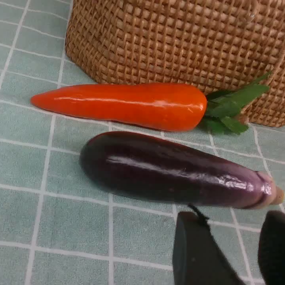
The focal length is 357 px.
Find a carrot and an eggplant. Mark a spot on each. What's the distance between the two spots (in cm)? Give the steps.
Carrot: pixel (123, 105), depth ≈ 27.8 cm
Eggplant: pixel (175, 170), depth ≈ 22.7 cm
Offset across the image ≈ 5.5 cm
Depth offset = 27.8 − 22.7 = 5.1 cm
Straight-line distance = √(offset across the image² + depth offset²) = √(5.5² + 5.1²) = 7.5 cm
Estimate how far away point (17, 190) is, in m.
0.23
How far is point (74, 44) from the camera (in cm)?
33.4
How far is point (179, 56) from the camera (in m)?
0.30
